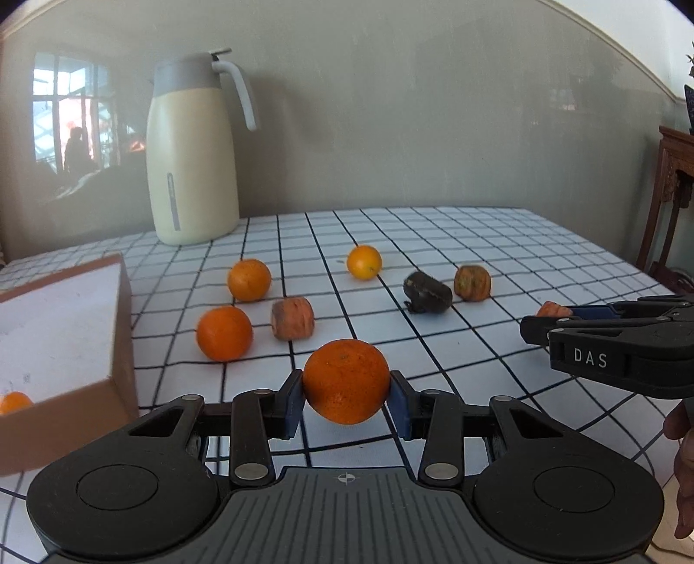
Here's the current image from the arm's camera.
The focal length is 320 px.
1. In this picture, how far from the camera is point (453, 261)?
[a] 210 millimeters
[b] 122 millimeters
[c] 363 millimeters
c
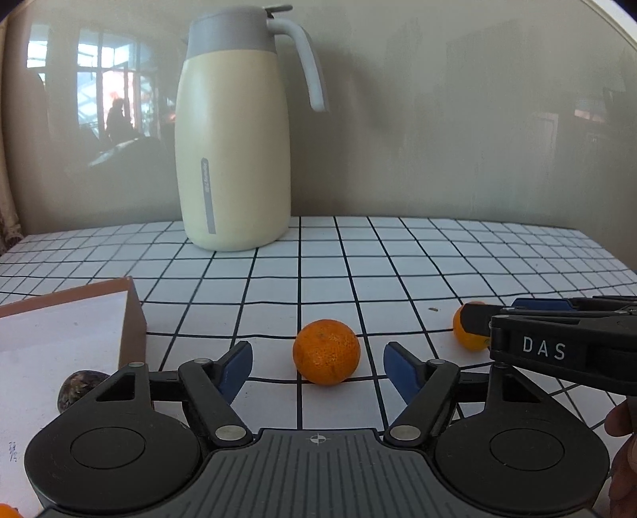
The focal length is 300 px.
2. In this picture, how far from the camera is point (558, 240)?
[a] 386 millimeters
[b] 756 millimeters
a
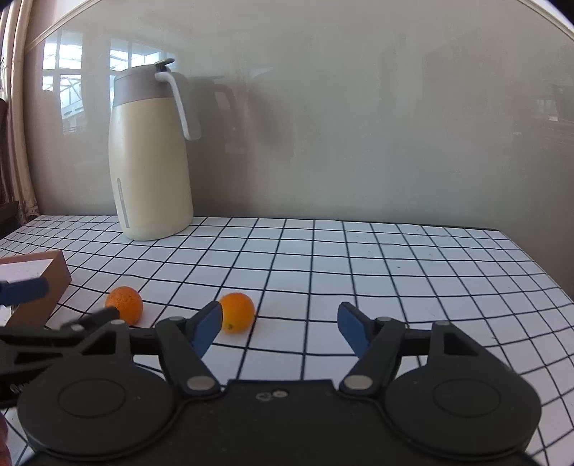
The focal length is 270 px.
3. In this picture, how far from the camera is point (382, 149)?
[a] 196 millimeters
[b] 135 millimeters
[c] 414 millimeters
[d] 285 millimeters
c
